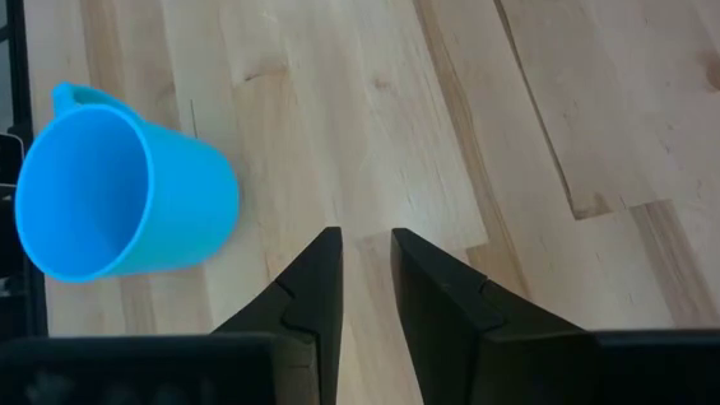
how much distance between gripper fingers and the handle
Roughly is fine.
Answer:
206 mm.
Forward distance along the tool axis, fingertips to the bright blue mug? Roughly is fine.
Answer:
145 mm.
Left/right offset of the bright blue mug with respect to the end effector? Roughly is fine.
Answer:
144 mm left.
